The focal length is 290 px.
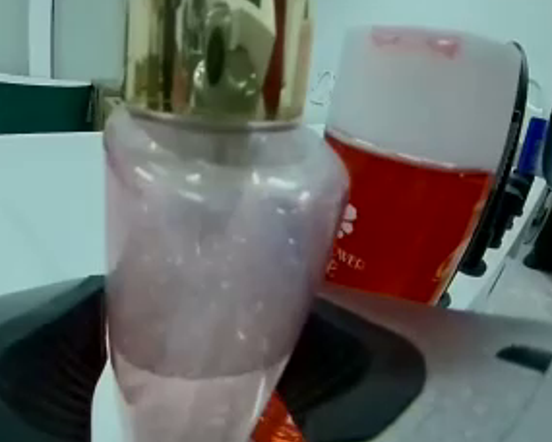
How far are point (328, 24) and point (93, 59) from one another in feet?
9.910

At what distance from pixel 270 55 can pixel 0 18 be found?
10.971ft

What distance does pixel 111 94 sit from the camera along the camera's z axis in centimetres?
177.7

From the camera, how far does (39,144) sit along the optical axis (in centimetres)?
52.2

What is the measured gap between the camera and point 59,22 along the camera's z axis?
183.2 cm

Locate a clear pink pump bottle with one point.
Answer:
(210, 260)

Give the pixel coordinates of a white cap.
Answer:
(423,99)

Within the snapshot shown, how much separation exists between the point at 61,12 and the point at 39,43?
0.408m

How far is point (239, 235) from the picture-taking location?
2.73 inches

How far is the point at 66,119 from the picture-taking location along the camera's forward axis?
1.831 metres

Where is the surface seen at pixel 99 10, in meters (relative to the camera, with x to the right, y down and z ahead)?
(-1.666, -2.051, 2.020)

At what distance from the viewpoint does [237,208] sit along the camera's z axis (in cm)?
6.7

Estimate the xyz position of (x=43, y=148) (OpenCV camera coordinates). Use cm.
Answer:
(-53.6, -14.5, 52.8)

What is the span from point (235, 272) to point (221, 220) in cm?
1.4

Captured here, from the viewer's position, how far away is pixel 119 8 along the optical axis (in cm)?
212.8

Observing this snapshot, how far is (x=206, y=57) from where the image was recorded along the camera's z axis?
55mm
